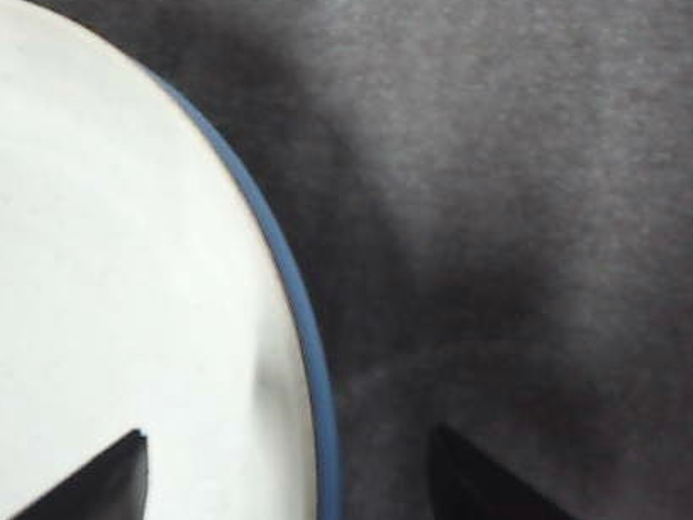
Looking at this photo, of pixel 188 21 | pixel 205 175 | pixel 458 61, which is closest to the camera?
pixel 205 175

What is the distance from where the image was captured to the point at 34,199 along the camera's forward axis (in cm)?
16.9

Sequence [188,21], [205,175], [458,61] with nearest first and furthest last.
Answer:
[205,175] < [458,61] < [188,21]

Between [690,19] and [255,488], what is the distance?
11.2cm

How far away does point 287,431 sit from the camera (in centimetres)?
12.7

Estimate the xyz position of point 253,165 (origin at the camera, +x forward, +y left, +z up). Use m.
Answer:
(0.163, 0.020, 0.020)

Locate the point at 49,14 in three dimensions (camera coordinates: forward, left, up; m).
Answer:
(0.141, 0.056, 0.046)

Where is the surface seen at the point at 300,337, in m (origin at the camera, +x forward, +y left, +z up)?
(0.122, 0.007, -0.013)

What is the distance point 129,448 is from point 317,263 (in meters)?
0.06

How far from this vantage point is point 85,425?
156 mm

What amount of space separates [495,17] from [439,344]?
6.4cm

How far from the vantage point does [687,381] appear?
0.425ft

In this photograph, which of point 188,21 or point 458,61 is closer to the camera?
point 458,61

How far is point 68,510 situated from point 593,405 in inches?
3.42

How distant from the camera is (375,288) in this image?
0.490 ft

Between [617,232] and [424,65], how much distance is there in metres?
0.05

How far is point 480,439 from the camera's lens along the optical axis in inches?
5.46

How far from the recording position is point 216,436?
0.474ft

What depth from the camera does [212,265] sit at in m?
0.14

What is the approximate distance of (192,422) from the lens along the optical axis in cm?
14.7

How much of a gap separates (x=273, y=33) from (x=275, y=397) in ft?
0.27

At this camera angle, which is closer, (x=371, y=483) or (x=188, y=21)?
(x=371, y=483)

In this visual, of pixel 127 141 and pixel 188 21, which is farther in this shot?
pixel 188 21
